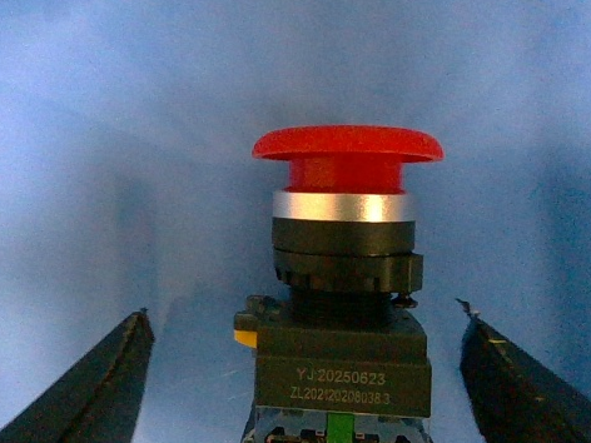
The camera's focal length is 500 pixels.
Give me the range from the camera to the button at (344,265). In cm, please. Round it. Number only.
=> 9
Please report the distance between the lens and the spot at pixel (436,21). In cm, please. Round it. Number only.
=> 13
How far from the camera would you say the spot at pixel (41,367) is in cm? Round it. Number only.
=> 13
How far is the spot at pixel (338,404) from where the picture was taken in cm? Round it. Number only.
=> 9
